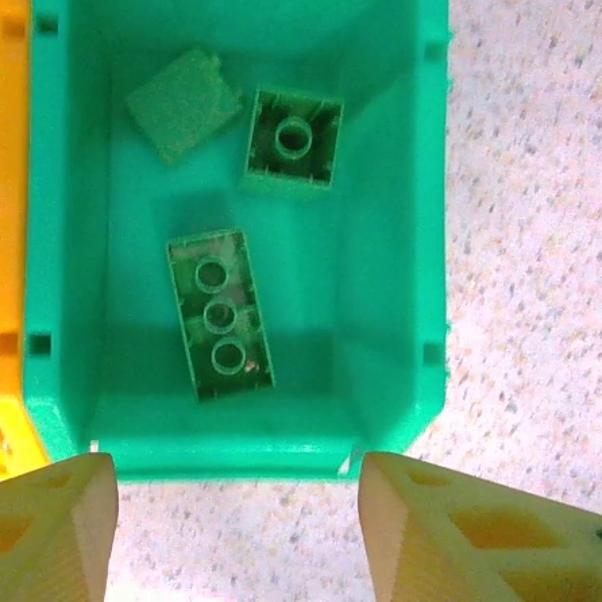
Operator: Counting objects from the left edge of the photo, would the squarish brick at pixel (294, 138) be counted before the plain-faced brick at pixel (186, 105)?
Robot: No.
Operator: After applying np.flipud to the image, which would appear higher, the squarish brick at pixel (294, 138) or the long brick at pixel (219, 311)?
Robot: The long brick.
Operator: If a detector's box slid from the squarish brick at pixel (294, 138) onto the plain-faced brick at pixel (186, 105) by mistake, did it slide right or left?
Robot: Left.
